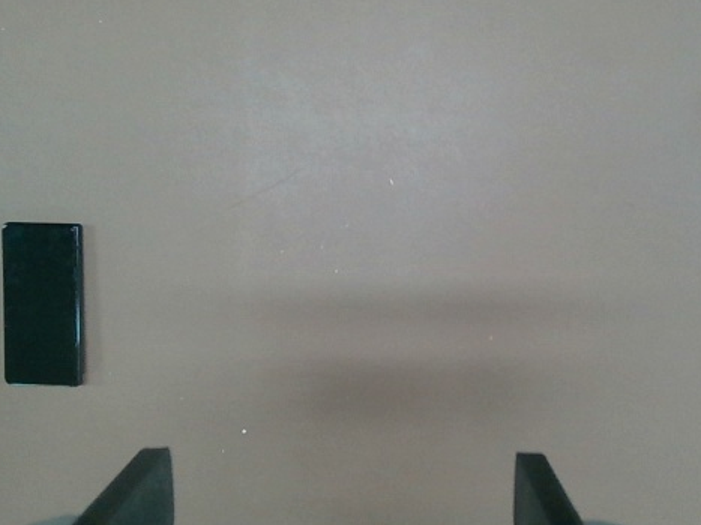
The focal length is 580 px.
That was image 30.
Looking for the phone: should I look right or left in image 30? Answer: left
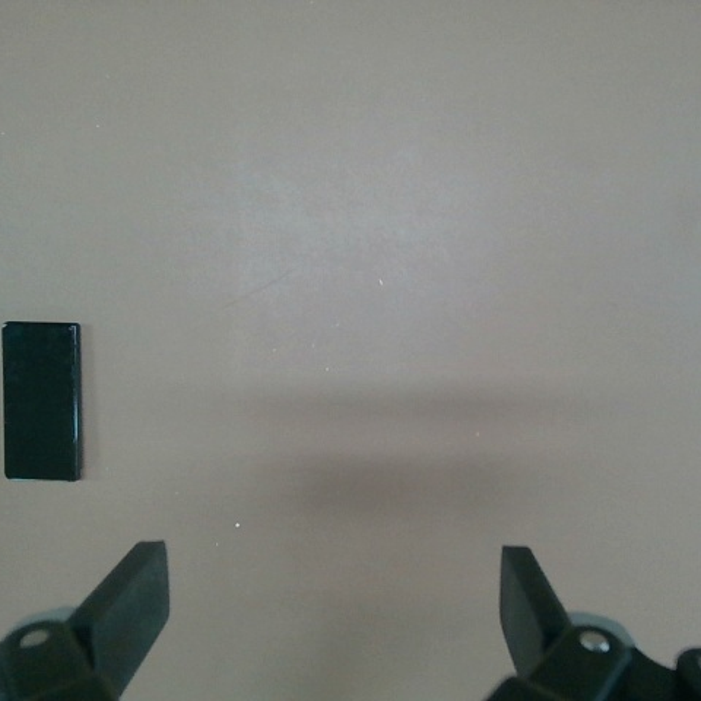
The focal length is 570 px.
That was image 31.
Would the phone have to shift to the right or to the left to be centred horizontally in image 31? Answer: right
